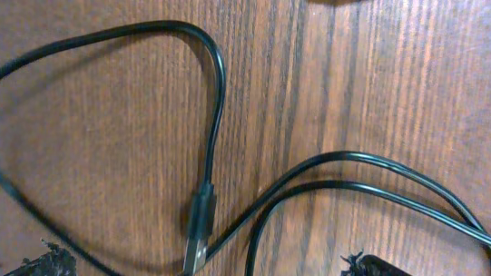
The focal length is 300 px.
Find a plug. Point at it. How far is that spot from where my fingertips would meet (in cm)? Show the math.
Where the fingertips would meet: at (218, 268), depth ~ 9.5 cm
Plug: at (201, 218), depth ~ 11.5 cm
Ahead = object depth - fingertip depth = 11.5 - 9.5 = 2.0 cm
Right of the fingertips ~ -0.7 cm
Down from the fingertips ~ -1.3 cm
Total distance = sqrt(ahead**2 + right**2 + down**2) = sqrt(2.0**2 + (-0.7)**2 + (-1.3)**2) = 2.5 cm
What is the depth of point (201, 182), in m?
0.12
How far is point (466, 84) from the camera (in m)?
0.10
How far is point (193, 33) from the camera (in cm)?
11.0
